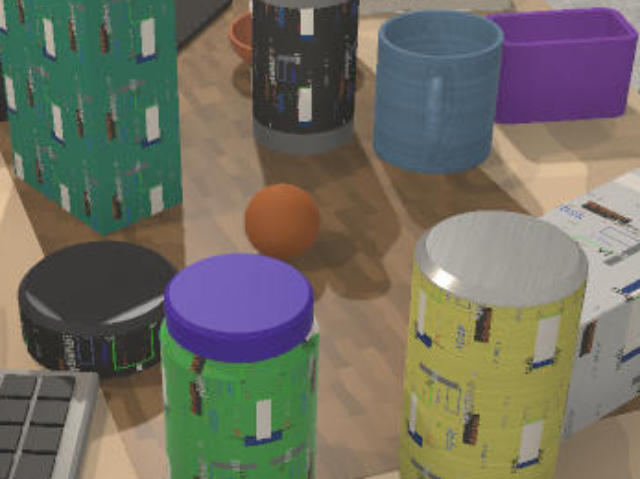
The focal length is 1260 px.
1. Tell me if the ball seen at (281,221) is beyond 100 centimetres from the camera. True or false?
false
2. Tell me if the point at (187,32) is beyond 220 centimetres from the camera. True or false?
false
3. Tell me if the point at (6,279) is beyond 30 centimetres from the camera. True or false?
true
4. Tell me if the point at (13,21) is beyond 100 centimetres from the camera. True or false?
false
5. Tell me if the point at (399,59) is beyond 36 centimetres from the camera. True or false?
true
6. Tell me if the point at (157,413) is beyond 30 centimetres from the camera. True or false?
true
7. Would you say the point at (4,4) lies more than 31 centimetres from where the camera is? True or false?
true
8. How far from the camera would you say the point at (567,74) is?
about 85.7 centimetres
